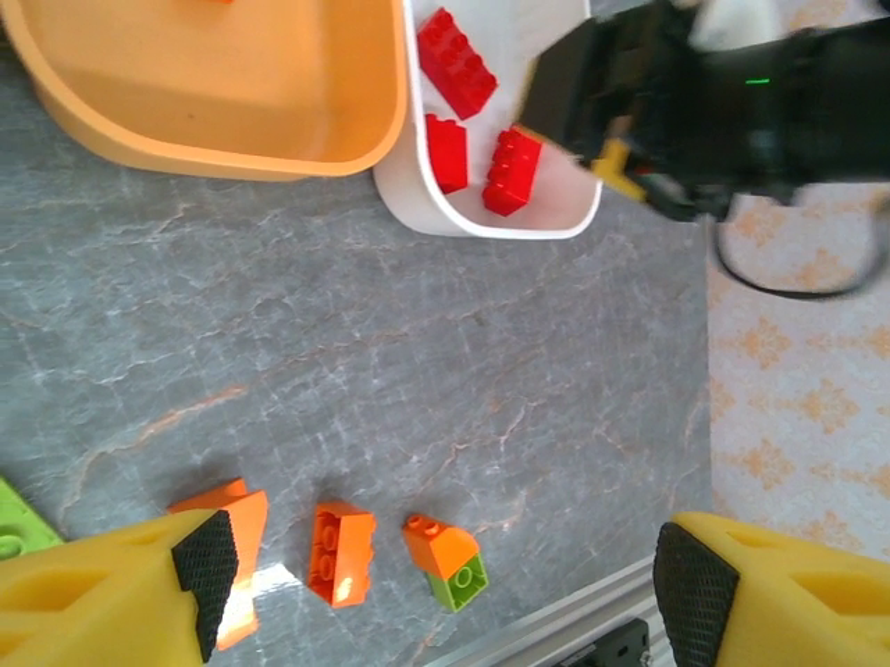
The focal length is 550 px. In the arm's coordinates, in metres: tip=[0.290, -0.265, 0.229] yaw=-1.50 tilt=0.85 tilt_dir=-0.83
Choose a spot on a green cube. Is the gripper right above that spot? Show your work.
Green cube: pixel (455, 591)
Spot straight below the gripper: (144, 423)
Offset right in the picture ≈ 0.184 m
Offset up in the picture ≈ -0.126 m
Picture right, in the arm's axes = (cos(yaw), sin(yaw)) = (cos(-1.50), sin(-1.50)) = (0.071, -0.997)
Picture up, in the arm's axes = (-sin(yaw), cos(yaw)) = (0.997, 0.071)
Move = offset right * picture right + offset up * picture up = 0.184 * (0.071, -0.997) + (-0.126) * (0.997, 0.071) = (-0.113, -0.192) m
New position = tip + move = (0.290, -0.265) + (-0.113, -0.192) = (0.177, -0.457) m
Length of the move = sqrt((-0.113)^2 + (-0.192)^2) = 0.223 m
Lined up (within 0.02 m)? 0.223 >= 0.02, so no
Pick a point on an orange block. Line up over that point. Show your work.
Orange block: pixel (440, 548)
Spot straight below the gripper: (144, 423)
Offset right in the picture ≈ 0.154 m
Offset up in the picture ≈ -0.086 m
Picture right, in the arm's axes = (cos(yaw), sin(yaw)) = (cos(-1.50), sin(-1.50)) = (0.071, -0.997)
Picture up, in the arm's axes = (-sin(yaw), cos(yaw)) = (0.997, 0.071)
Move = offset right * picture right + offset up * picture up = 0.154 * (0.071, -0.997) + (-0.086) * (0.997, 0.071) = (-0.075, -0.160) m
New position = tip + move = (0.290, -0.265) + (-0.075, -0.160) = (0.215, -0.425) m
Length of the move = sqrt((-0.075)^2 + (-0.160)^2) = 0.177 m
Lined up before the move (within 0.02 m)? 0.177 >= 0.02, so no
